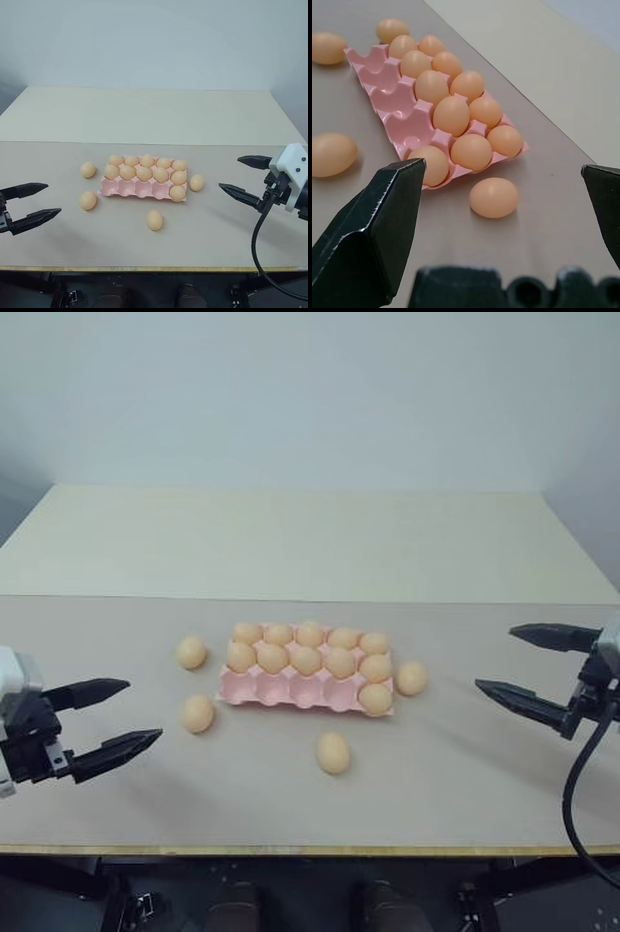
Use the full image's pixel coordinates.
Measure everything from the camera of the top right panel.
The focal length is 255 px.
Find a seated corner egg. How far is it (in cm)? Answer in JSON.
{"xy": [431, 164], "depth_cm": 22.5}
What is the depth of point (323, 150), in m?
0.22
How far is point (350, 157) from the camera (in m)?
0.23
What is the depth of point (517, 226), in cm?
24.3
